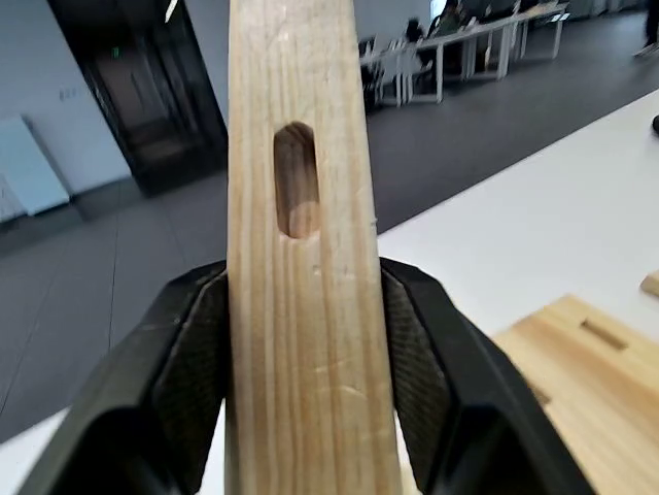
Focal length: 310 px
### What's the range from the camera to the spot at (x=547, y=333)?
About 10.3 in

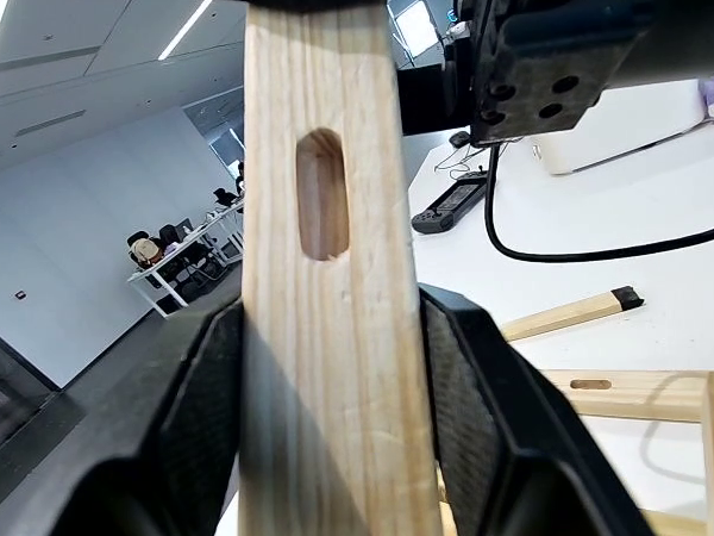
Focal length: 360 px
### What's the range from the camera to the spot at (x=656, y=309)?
About 14.9 in

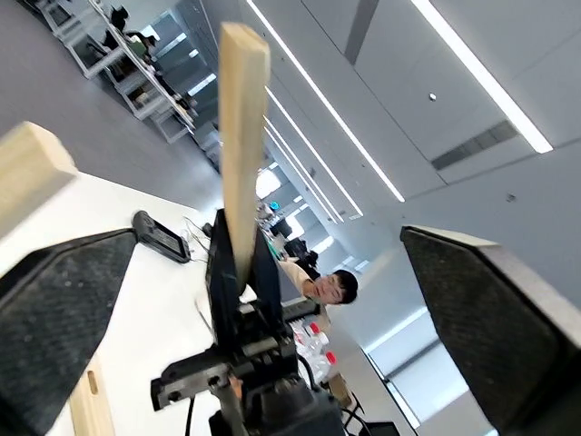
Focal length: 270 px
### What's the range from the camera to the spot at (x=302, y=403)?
About 6.6 in

